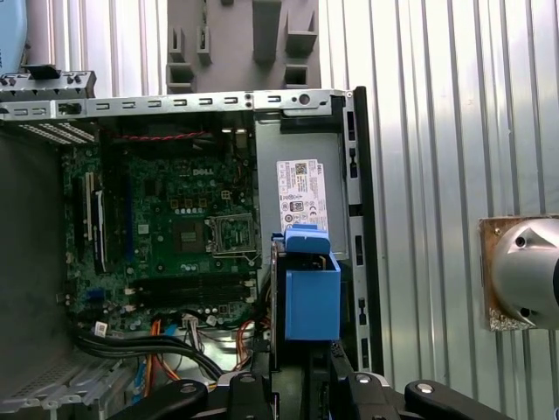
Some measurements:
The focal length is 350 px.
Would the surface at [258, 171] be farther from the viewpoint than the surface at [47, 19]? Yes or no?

No.

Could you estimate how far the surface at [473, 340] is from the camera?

Roughly 48.2 cm.

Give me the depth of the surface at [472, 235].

Roughly 48.4 cm.

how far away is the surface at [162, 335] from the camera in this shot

Roughly 39.0 cm.

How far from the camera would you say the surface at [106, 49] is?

Roughly 46.2 cm.

